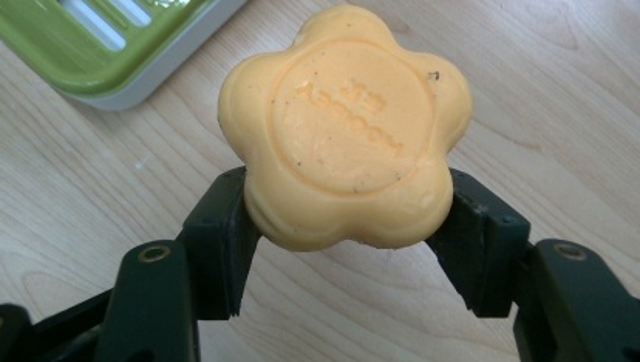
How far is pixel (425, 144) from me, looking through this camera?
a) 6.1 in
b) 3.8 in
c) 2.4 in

c

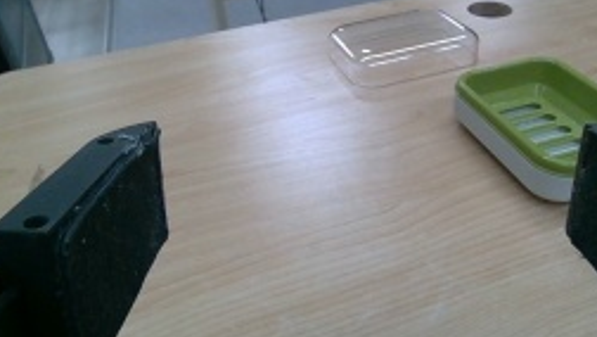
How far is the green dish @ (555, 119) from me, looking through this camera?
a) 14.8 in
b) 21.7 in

a

